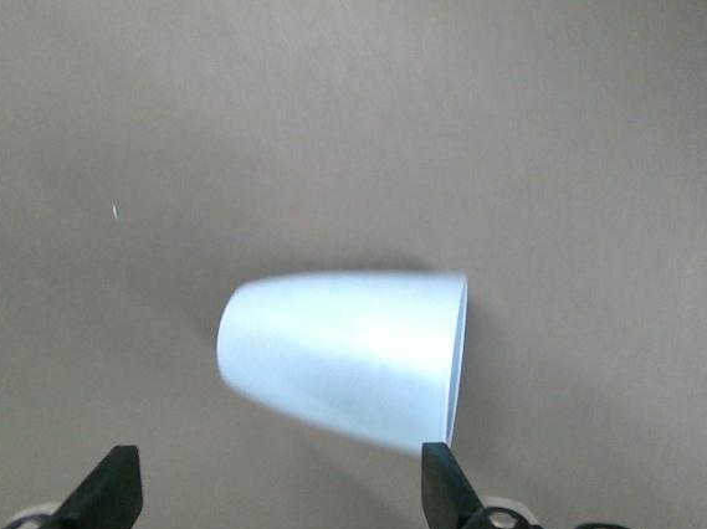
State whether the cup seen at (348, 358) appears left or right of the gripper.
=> right
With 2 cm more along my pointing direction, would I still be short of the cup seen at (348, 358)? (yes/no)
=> yes
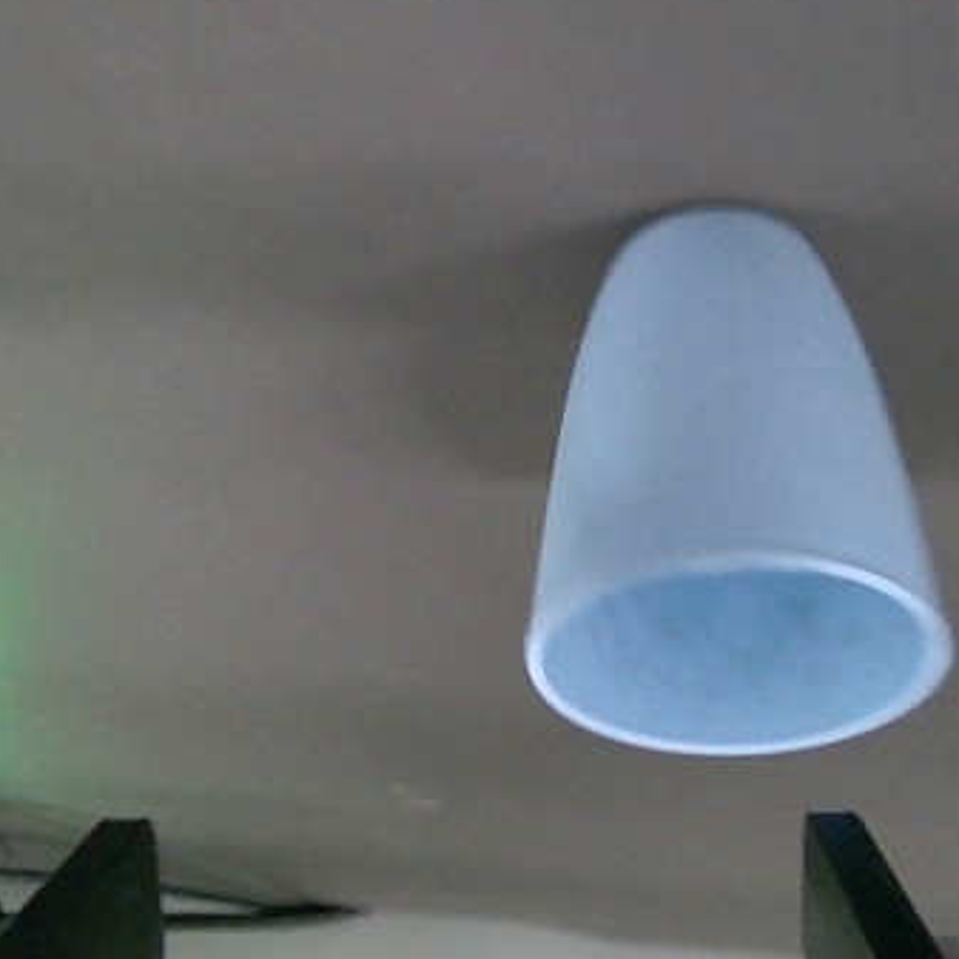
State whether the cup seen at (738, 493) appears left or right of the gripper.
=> right
